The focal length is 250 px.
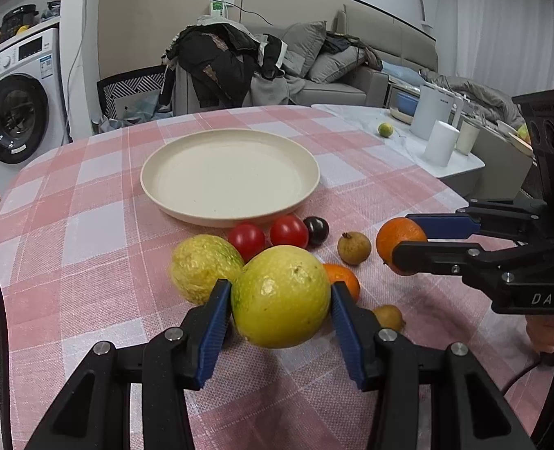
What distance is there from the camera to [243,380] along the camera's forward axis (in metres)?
0.127

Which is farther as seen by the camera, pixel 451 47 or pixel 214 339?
pixel 451 47

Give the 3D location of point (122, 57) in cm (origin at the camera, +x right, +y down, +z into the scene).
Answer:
(-103.9, -110.7, 115.7)

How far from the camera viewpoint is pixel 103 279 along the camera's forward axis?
0.165m

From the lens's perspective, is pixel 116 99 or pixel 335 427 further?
pixel 116 99

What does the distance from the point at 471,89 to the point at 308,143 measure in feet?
7.426

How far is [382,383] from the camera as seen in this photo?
64 mm

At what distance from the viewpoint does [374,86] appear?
1436 mm

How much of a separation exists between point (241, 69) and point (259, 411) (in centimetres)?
118.0

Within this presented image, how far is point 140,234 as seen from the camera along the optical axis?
8.09 inches

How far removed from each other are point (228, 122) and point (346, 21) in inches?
83.01

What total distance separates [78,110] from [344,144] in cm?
127.8

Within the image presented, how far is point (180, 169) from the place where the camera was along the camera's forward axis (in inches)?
11.01

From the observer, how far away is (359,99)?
1.430 meters

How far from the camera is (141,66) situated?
1.276 metres

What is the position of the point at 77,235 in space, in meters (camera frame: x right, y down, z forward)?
(-0.199, 0.011, 0.193)

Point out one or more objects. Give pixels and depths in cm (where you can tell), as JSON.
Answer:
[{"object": "dark plum", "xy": [316, 230], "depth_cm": 20.8}, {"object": "brown longan", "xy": [354, 247], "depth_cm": 19.1}, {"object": "cream plate", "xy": [165, 206]}, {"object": "table", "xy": [63, 251]}, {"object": "big yellow-green fruit", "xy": [281, 296], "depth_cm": 10.1}]

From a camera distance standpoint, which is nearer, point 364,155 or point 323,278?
point 323,278
